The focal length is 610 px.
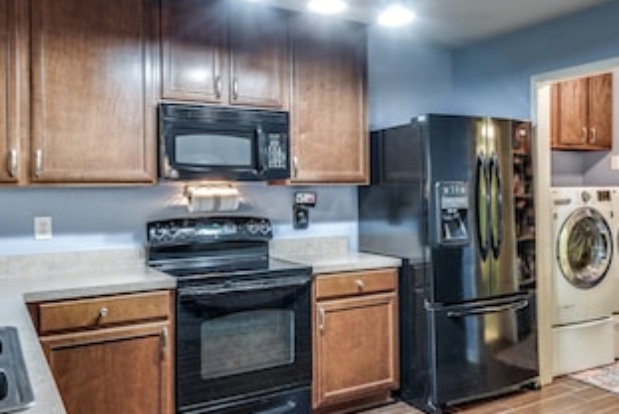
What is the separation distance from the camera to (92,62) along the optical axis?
3013 mm

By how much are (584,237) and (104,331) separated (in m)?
3.14

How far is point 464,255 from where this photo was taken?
3493mm

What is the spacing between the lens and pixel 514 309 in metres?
3.67

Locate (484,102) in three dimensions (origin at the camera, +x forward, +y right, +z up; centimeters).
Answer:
(423, 125, 74)

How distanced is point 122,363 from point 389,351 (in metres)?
1.51

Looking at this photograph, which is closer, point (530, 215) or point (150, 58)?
point (150, 58)

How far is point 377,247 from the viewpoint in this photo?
12.8 feet

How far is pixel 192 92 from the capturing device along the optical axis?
3.23 m

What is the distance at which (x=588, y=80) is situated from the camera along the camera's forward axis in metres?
5.01

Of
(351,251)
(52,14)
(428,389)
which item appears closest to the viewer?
(52,14)

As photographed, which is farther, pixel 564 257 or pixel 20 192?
pixel 564 257

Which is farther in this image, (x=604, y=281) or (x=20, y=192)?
(x=604, y=281)

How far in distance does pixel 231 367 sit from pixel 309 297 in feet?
1.75

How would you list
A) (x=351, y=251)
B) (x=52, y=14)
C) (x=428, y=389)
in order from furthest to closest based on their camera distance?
(x=351, y=251)
(x=428, y=389)
(x=52, y=14)

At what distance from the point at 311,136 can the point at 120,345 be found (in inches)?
61.3

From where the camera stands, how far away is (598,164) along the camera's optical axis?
17.4 feet

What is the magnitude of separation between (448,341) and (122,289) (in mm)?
1808

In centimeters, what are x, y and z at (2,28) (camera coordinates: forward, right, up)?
(283, -137, 80)

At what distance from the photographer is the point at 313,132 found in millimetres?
3607

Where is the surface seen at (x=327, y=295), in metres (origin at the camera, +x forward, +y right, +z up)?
(3.36, 0.11, -0.48)

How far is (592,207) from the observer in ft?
13.5

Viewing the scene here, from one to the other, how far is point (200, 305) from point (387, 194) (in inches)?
55.3
